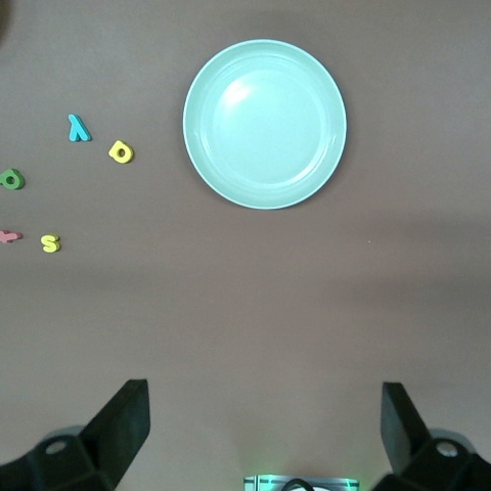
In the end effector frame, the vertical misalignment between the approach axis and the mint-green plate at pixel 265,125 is 17.3 cm up.
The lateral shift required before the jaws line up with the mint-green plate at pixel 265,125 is 2.3 cm left.
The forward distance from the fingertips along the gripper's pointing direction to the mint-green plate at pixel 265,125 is 35.8 cm.
